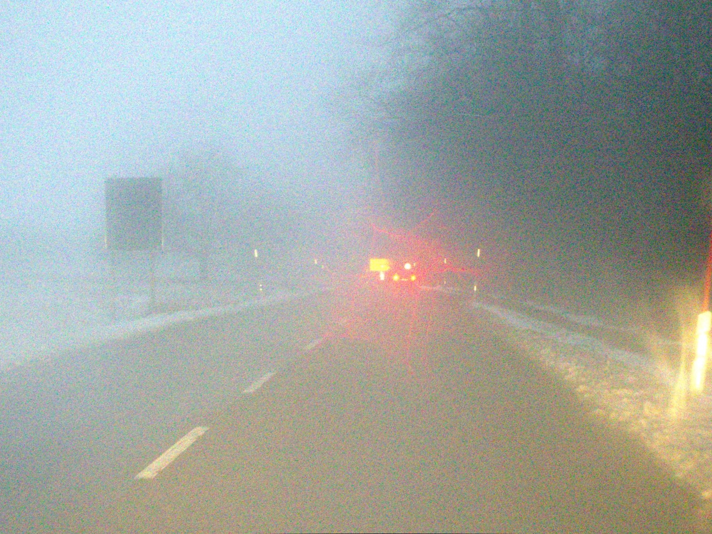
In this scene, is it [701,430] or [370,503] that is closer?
[370,503]

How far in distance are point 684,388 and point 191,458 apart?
7349 millimetres

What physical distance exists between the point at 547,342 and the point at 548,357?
1.69 m

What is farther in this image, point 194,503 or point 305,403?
point 305,403

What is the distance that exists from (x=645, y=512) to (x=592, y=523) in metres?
0.56

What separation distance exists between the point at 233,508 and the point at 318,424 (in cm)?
435

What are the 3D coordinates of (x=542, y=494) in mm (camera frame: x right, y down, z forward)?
(1187, 1437, 9702)

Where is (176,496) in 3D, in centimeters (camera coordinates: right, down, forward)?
(-113, 143, 960)

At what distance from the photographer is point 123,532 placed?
8.17 metres

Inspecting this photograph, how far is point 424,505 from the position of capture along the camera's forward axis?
9.30 m

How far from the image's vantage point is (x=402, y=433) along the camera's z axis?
12863 mm

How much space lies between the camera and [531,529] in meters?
8.56

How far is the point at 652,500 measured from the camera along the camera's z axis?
9440 mm

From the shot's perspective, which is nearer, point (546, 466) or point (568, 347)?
point (546, 466)

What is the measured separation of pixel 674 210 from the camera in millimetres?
14898

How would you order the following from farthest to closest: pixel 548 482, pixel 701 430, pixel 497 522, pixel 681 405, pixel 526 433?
1. pixel 681 405
2. pixel 526 433
3. pixel 701 430
4. pixel 548 482
5. pixel 497 522

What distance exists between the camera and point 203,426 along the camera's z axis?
1273cm

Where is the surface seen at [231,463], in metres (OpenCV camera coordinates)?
(-0.90, 1.41, 11.05)

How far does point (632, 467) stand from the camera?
1092 centimetres

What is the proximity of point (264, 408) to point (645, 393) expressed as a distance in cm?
387

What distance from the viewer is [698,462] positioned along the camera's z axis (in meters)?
10.6

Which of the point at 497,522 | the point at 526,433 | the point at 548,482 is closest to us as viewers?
the point at 497,522

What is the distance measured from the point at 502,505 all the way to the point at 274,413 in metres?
5.14
